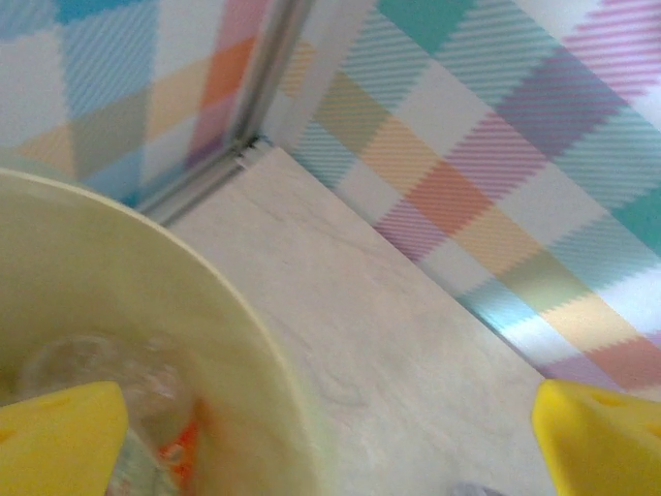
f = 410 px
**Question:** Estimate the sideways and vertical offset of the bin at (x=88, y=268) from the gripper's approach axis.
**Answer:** left: 118 millimeters, down: 24 millimeters

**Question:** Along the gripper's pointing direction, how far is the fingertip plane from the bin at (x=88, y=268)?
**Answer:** roughly 108 millimeters

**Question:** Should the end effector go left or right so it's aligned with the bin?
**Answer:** left

